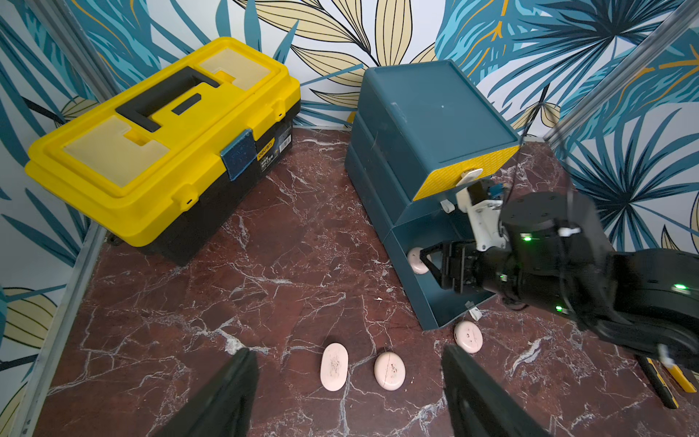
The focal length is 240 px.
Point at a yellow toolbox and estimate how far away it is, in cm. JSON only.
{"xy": [134, 162], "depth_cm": 29.5}
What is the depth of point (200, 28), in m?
0.444
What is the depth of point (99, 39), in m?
0.438
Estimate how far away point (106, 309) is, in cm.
37.1
